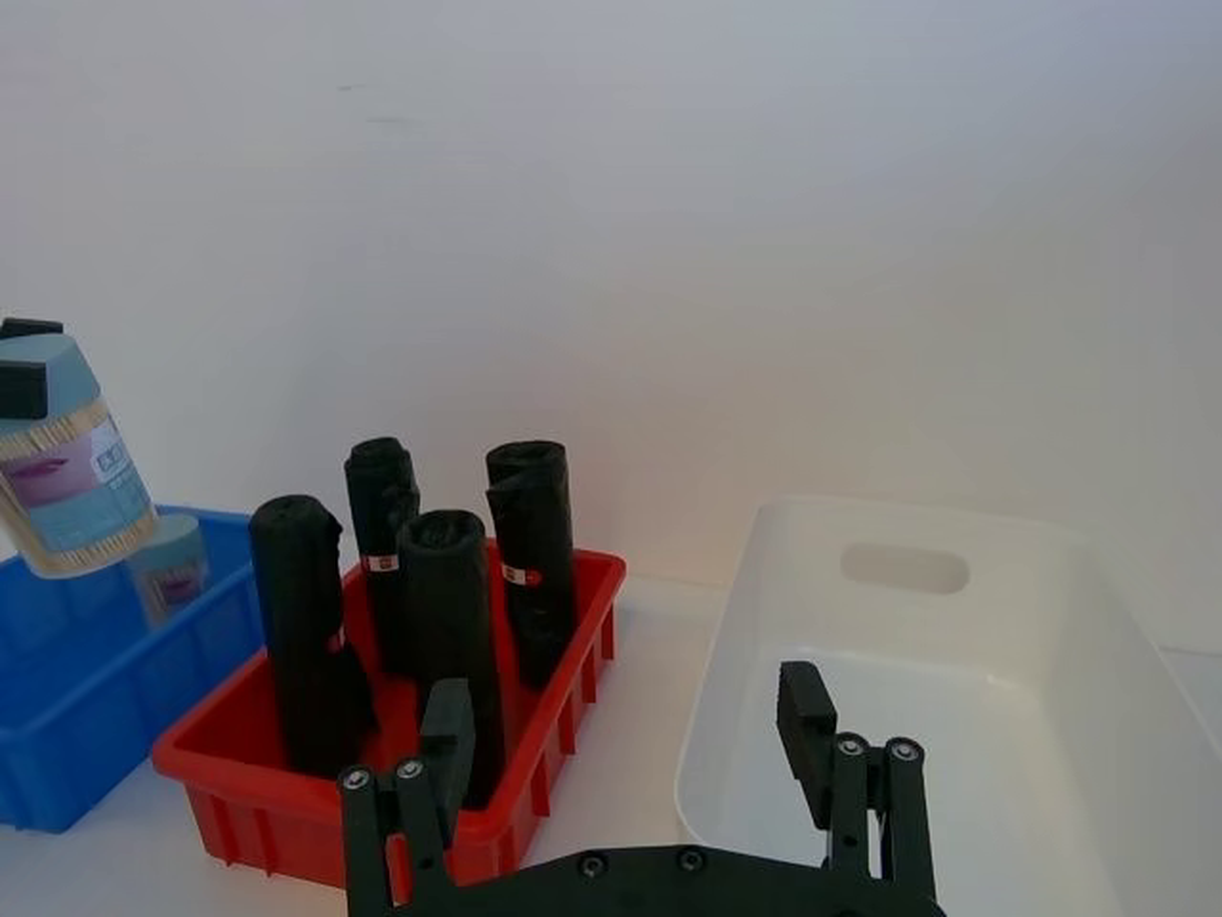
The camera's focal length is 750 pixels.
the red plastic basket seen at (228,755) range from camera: 38.3 centimetres
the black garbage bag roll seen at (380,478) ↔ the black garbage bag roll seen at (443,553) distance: 13.0 centimetres
